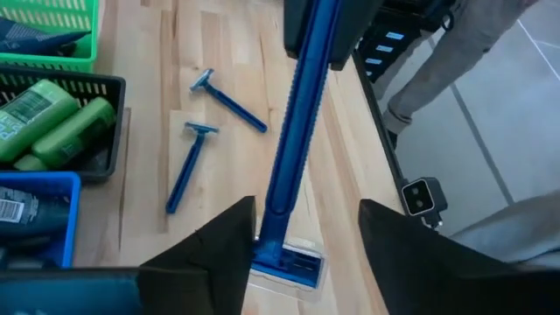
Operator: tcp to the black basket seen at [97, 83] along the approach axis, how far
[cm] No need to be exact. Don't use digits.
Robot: twenty centimetres
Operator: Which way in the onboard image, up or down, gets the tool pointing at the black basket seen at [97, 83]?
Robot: up
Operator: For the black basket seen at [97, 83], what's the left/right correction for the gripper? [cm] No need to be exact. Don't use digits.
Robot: twenty centimetres left
